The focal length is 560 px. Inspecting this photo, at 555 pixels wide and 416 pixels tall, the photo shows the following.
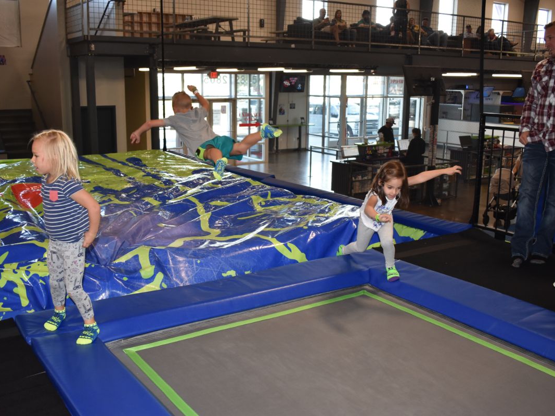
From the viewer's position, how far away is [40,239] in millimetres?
3536

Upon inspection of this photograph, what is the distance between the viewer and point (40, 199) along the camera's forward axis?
15.3 ft

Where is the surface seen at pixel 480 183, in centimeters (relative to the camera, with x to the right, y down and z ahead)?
(161, -19, 450)

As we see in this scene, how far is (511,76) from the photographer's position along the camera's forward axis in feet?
51.1

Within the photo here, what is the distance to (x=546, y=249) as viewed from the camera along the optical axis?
3.59 m

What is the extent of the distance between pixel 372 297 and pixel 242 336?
2.91ft

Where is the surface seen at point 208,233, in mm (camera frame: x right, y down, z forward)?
(-501, 183, 4074)

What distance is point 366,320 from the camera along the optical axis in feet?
9.67

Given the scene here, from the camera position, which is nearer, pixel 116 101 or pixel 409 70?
pixel 409 70

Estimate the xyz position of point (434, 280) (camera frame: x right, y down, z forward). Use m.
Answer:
(0.89, 0.41, 3.22)

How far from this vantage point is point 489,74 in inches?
557

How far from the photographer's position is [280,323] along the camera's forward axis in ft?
9.56

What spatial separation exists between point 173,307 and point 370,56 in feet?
30.2

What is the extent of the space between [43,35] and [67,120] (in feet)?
5.98

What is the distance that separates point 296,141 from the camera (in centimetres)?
1689

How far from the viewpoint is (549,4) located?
19673 mm

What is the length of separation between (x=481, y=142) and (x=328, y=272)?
5.84 ft

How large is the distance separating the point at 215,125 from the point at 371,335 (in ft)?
37.6

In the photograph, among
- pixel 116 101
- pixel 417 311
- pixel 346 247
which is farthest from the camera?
pixel 116 101

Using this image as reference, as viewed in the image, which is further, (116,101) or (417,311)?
(116,101)

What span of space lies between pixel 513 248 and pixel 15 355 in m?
2.92

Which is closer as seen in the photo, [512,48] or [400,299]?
[400,299]

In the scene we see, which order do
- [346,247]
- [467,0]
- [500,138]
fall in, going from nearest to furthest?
[346,247] < [500,138] < [467,0]
